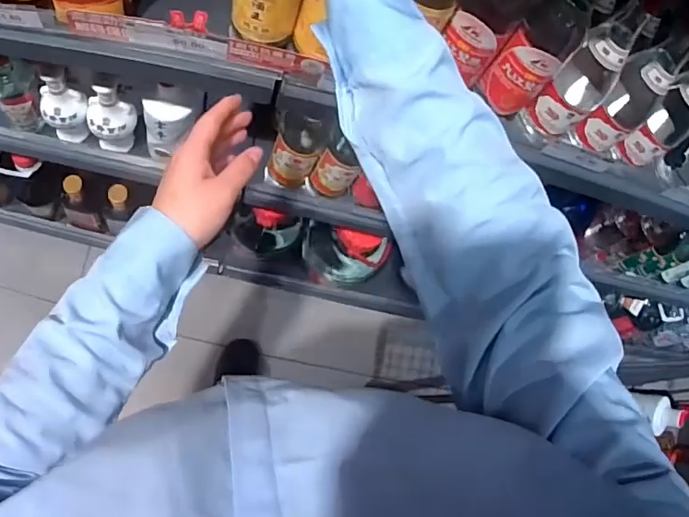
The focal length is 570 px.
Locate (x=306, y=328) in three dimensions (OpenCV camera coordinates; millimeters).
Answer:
(-90, 169, 1391)

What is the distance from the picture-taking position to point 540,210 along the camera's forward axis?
35.3cm

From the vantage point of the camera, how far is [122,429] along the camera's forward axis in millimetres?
267

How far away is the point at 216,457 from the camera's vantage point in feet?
0.88

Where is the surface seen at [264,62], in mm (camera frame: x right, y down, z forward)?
(-75, -196, 547)

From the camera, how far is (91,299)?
0.36 meters

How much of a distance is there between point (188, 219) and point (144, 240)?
1.35 inches

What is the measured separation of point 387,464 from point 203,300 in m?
1.07

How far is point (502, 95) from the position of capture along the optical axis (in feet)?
1.91

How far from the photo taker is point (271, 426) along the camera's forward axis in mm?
294

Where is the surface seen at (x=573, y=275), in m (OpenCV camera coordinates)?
(0.150, 0.014, 0.344)

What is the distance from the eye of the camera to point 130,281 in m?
0.37

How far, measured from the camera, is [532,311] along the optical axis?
1.119ft

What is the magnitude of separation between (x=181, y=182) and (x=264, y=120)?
1.633ft

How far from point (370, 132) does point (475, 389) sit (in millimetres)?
180

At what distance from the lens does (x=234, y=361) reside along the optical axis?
1287 mm

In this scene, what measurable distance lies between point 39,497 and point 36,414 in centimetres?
13.8
